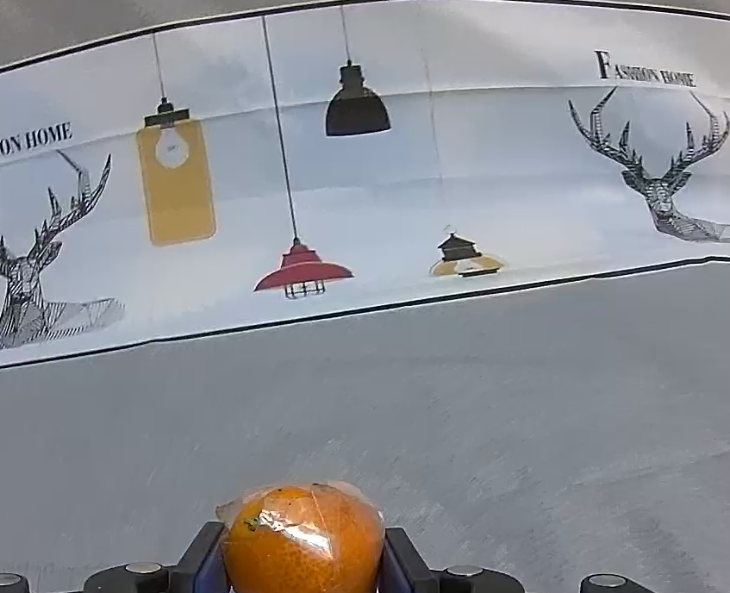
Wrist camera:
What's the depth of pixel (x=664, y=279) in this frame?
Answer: 20.1 inches
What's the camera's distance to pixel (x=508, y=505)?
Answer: 12.5 inches
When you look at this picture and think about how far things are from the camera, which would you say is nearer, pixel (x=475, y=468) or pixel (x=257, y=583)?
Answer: pixel (x=257, y=583)
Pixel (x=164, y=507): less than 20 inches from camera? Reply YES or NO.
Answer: YES
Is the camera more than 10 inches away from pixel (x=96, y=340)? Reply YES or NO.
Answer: YES
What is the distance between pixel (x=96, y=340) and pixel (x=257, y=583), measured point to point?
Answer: 16.3 inches
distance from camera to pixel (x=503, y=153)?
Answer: 22.9 inches
